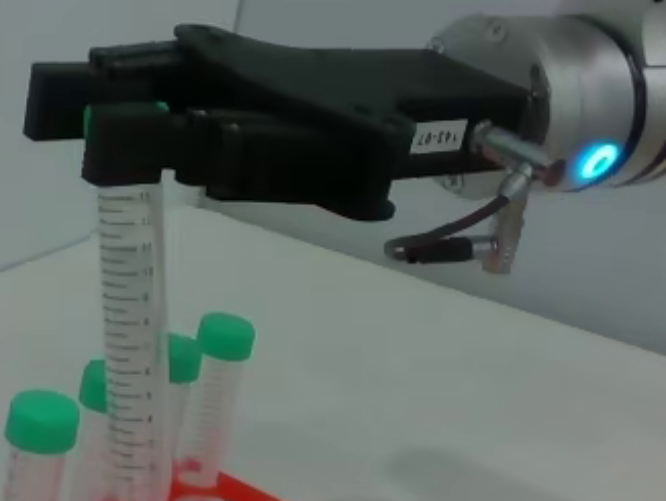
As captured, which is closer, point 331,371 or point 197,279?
point 331,371

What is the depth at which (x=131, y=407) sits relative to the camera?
0.353 m

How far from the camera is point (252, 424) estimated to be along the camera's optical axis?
0.655 meters

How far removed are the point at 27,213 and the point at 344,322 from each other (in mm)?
224

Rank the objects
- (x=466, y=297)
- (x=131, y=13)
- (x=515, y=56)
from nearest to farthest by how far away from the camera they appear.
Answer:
(x=515, y=56)
(x=131, y=13)
(x=466, y=297)

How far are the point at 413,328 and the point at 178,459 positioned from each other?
1.399 feet

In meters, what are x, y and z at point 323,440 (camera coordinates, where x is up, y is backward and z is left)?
(-0.101, -0.661, 0.005)

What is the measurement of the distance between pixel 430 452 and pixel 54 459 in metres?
0.351

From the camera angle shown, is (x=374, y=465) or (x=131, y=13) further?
(x=131, y=13)

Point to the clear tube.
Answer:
(129, 365)

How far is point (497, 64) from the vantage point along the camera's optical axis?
0.416 m

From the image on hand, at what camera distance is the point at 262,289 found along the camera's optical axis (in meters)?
0.868

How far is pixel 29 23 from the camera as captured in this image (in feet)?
2.358

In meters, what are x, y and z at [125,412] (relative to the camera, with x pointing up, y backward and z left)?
(-0.046, -0.353, 0.059)

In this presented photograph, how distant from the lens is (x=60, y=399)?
36.1cm

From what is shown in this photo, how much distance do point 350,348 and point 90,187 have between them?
0.217 meters

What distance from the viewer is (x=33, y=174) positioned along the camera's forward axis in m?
0.776

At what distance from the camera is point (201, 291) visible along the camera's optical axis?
833 millimetres
